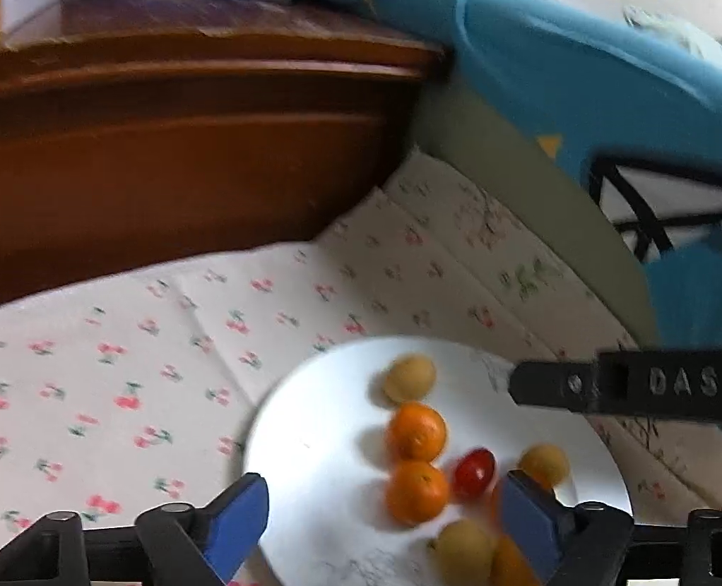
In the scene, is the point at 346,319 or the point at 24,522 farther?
the point at 346,319

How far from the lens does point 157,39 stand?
10.03 inches

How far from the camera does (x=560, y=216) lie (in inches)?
11.65

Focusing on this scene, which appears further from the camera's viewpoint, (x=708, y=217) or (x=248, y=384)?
(x=248, y=384)

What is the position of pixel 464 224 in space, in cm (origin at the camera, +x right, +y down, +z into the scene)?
(6.9, -4.7, 35.1)

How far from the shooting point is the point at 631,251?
247mm

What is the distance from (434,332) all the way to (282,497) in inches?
6.51

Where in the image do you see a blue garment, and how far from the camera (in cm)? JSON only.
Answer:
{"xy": [703, 149], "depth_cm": 21.1}

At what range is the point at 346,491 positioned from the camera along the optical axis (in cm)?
23.8

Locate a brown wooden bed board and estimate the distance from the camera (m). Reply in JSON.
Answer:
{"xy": [103, 149], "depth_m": 0.290}

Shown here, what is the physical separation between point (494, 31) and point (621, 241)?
0.541 ft

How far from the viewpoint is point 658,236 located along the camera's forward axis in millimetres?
238

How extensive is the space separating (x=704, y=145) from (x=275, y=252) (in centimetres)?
28.0

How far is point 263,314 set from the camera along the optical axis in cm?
33.1

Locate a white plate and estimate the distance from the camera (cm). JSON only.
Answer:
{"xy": [280, 432], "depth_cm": 25.0}

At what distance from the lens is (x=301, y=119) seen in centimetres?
34.8

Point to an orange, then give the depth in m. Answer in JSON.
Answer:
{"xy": [418, 492], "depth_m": 0.220}

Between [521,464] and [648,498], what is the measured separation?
0.09m

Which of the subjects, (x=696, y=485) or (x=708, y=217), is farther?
(x=696, y=485)

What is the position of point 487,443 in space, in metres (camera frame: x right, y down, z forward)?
(0.070, 0.083, 0.278)

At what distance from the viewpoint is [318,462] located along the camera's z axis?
0.25 metres
